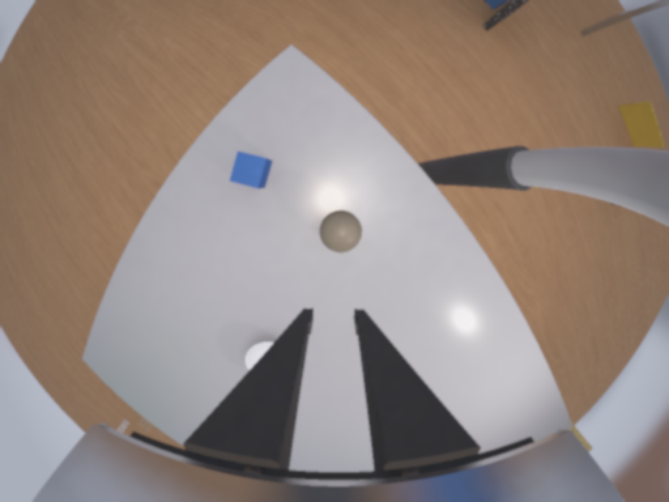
Given the surface at 494,305 and the cube seen at 251,170, return the one farther from the camera.
The surface at 494,305

Given the surface at 442,59 and the surface at 446,212, return the one farther from the camera.
The surface at 442,59

Given the ball seen at 340,230 and the surface at 410,249, return the one farther from the camera.
The surface at 410,249

Given the surface at 589,203 and the surface at 221,207, return the one farther from the camera.
The surface at 589,203

distance camera the surface at 39,286
50.6 inches

